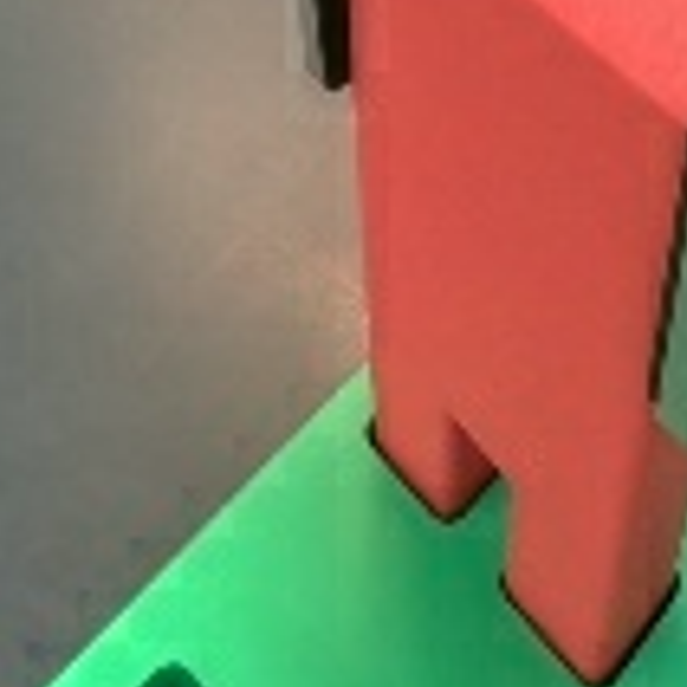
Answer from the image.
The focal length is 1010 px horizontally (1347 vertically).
1. Which has the lower depth value, the point at (307, 93) or the point at (48, 385)?
The point at (48, 385).
2. What's the depth of the point at (508, 236) in this frame?
137 mm.
3. Which lies at a shorter distance from the camera: the point at (482, 541) or the point at (605, 100)?
The point at (605, 100).
